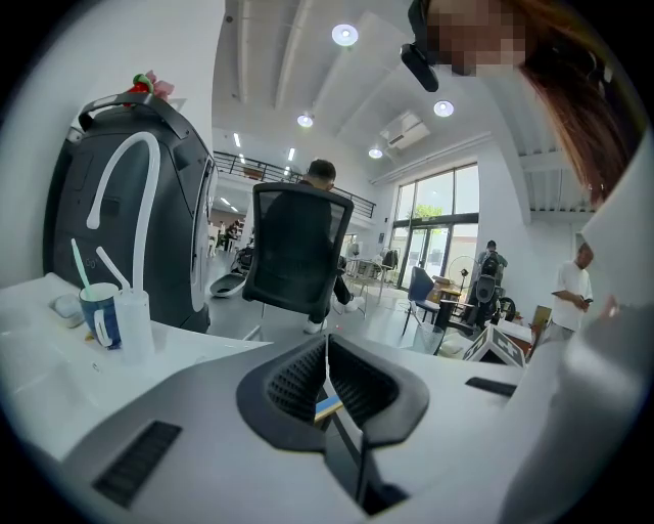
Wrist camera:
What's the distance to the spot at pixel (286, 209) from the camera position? 0.68m
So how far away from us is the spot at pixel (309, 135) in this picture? 4.99m
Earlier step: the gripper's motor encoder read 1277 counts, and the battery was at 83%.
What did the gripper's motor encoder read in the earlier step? The motor encoder read 1277 counts.
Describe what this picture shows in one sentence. A wide-angle view from behind a dark gripper looks over a white table into a bright, high-ceilinged room with several people in it.
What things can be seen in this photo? A white table, a mug, a white container, a large dark case or bag, chairs, people, ceiling lights, tall windows and a gripper.
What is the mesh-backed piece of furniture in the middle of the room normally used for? Sitting on
